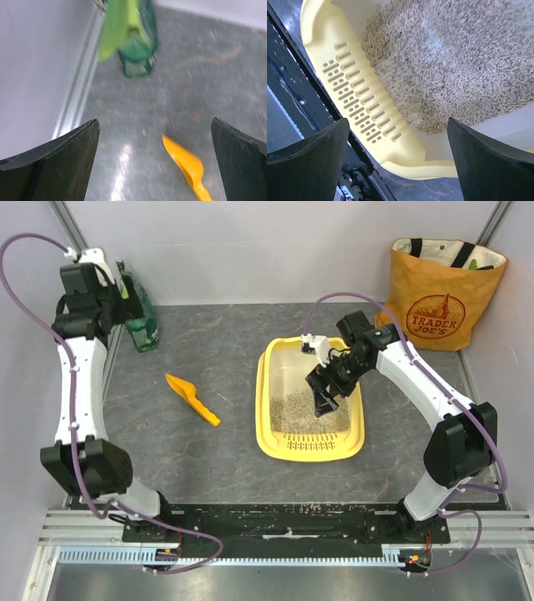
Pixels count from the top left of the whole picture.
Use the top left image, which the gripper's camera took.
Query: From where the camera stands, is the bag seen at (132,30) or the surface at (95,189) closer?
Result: bag seen at (132,30)
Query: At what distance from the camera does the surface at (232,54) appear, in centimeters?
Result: 47.2
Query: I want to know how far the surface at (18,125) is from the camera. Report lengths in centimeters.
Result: 38.5
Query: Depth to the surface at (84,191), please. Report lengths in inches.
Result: 4.9
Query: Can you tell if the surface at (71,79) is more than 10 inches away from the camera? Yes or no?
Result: yes
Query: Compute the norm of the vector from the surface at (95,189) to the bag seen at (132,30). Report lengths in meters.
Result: 0.344
